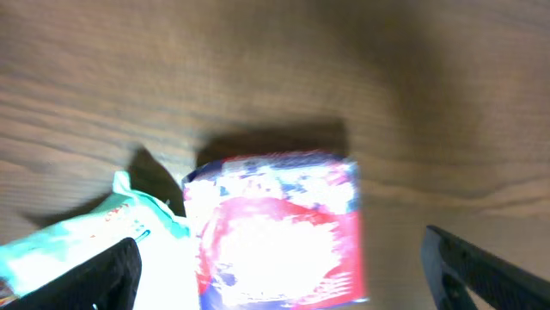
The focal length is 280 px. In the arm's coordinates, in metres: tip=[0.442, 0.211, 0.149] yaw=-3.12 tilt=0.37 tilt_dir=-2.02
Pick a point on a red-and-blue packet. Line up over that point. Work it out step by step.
Red-and-blue packet: at (271, 203)
Where the gripper would land: (249, 192)
Gap right in the picture ≈ 0.015 m
Gap up in the picture ≈ -0.008 m
Picture right, in the arm's axes = (cos(yaw), sin(yaw)) = (cos(-3.12), sin(-3.12)) = (-1.000, -0.022)
Picture up, in the arm's axes = (-sin(yaw), cos(yaw)) = (0.022, -1.000)
Move = gap right * picture right + gap up * picture up = 0.015 * (-1.000, -0.022) + (-0.008) * (0.022, -1.000) = (-0.015, 0.008) m
Goal = tip + move = (0.442, 0.211) + (-0.015, 0.008) = (0.427, 0.219) m
Length of the move = sqrt((-0.015)^2 + 0.008^2) = 0.017 m
Lined up before moving (within 0.02 m)? 0.017 < 0.02, so yes
